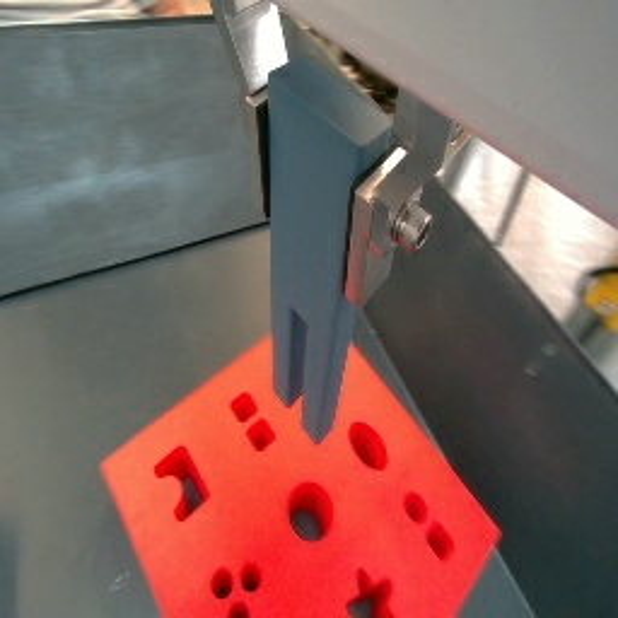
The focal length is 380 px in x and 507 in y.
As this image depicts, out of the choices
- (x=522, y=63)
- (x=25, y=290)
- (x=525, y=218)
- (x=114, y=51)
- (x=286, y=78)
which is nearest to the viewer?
(x=522, y=63)

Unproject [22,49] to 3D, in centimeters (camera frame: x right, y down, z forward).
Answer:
(-30.4, -21.2, 40.7)

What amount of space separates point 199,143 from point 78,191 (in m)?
0.15

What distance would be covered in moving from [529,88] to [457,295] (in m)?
0.33

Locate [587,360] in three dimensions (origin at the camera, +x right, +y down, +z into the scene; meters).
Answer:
(0.217, 0.030, 0.284)

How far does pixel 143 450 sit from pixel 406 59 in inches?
11.66

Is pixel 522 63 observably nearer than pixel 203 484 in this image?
Yes

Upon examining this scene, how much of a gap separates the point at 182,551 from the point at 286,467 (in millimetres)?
90

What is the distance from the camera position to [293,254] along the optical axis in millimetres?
151

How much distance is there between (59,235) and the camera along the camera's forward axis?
0.42 meters

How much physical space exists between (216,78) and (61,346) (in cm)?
30.9

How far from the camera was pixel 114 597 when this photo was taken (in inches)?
11.45

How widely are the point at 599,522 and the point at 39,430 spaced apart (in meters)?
0.47

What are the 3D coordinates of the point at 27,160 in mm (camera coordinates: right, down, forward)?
(-301, -122, 409)

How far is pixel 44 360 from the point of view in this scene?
0.38 metres

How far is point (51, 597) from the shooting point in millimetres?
285

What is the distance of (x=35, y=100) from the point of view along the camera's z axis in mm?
411

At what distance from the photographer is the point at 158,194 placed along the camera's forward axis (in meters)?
0.47

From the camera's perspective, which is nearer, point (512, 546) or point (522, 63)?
point (522, 63)

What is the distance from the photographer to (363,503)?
0.996 ft

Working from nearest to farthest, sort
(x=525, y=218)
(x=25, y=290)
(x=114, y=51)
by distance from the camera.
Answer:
(x=525, y=218) < (x=25, y=290) < (x=114, y=51)

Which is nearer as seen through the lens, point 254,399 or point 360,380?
point 254,399

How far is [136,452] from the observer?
0.30 m
